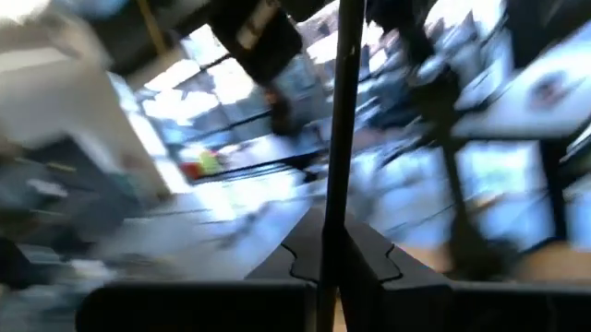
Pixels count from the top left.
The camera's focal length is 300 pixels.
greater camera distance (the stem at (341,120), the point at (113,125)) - The point at (113,125).
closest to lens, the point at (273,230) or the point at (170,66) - The point at (273,230).
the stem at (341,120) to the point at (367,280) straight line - 0.04 m.
